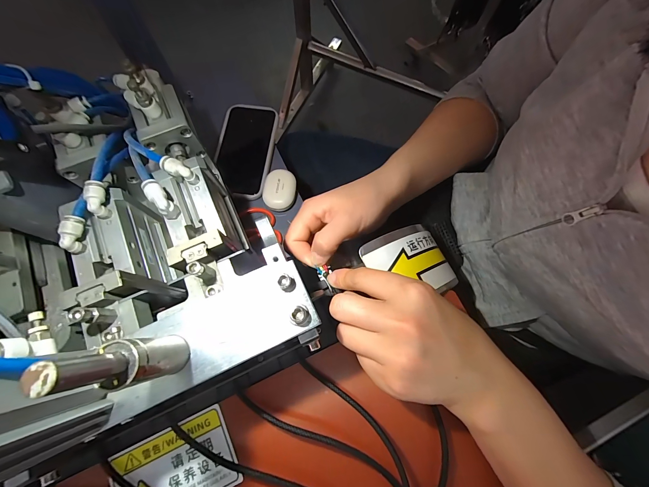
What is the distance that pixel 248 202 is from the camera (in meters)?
0.398

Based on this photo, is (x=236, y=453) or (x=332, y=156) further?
(x=332, y=156)

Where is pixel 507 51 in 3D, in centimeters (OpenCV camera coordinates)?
(17.3, -18.1, 26.4)

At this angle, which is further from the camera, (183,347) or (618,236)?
(618,236)

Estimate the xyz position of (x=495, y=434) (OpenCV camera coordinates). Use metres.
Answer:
(0.100, 0.112, 0.165)

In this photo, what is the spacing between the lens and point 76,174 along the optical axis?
251 millimetres

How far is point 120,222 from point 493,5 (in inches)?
49.32

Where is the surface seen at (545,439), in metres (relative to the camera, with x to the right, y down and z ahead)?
(0.130, 0.115, 0.165)

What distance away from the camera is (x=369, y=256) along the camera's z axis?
9.24 inches

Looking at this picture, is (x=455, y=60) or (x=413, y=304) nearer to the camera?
(x=413, y=304)

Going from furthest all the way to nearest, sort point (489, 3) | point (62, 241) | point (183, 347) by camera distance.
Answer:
point (489, 3), point (62, 241), point (183, 347)

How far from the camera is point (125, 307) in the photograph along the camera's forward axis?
19.4cm

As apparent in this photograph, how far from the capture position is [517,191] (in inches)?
8.38

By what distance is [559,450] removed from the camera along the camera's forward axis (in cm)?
16.4

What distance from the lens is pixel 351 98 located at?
50.61 inches

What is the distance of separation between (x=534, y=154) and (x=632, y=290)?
0.335ft

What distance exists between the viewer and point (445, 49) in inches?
42.98

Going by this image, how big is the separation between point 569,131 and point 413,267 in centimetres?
13.3

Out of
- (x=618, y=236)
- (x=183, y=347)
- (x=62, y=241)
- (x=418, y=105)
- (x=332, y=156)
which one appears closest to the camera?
(x=183, y=347)

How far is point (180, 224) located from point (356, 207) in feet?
0.464

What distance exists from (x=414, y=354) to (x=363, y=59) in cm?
101.2

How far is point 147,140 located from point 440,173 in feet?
0.942

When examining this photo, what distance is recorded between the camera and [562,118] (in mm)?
177
